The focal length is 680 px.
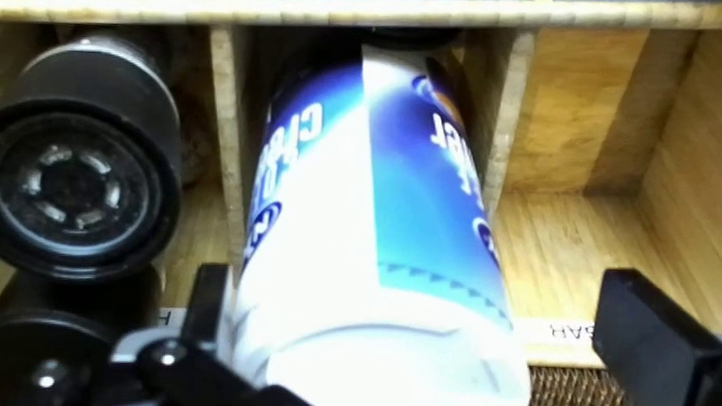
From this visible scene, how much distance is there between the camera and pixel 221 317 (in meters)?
0.131

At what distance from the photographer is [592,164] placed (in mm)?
350

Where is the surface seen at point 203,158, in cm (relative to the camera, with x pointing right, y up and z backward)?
(-8.0, 2.2, -34.0)

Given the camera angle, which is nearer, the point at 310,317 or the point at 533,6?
the point at 310,317

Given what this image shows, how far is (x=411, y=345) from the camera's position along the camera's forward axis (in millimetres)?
158

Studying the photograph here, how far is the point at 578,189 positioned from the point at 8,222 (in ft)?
0.900

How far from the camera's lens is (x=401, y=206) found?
0.180 meters

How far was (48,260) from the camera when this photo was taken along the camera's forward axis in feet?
0.627

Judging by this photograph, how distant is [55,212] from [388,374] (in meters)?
0.105

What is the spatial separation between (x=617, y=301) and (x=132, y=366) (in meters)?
0.107

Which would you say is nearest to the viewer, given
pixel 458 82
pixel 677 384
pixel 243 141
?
pixel 677 384

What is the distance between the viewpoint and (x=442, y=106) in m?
0.240

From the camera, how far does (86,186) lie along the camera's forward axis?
0.183 meters

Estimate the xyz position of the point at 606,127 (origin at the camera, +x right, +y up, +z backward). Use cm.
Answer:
(11.5, 3.5, -33.7)

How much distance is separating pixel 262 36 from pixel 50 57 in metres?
0.099

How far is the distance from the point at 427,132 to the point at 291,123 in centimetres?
4.6

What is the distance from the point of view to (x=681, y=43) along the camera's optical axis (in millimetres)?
310

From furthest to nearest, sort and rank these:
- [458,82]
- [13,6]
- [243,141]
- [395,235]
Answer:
[458,82], [243,141], [13,6], [395,235]

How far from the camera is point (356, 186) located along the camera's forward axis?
0.612 ft

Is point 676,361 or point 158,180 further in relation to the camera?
point 158,180

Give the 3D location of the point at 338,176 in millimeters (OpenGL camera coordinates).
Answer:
(-6, 7, -191)

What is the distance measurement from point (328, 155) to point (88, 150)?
0.068 metres
